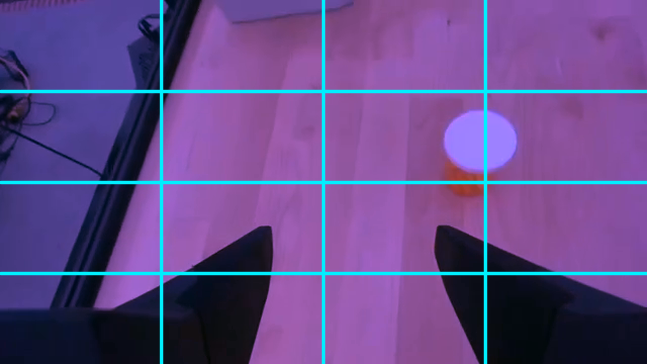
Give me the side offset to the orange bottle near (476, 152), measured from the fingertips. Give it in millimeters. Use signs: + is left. -88
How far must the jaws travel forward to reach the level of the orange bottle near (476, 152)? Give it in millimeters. 113
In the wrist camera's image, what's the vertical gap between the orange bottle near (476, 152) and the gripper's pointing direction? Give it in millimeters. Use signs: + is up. 2
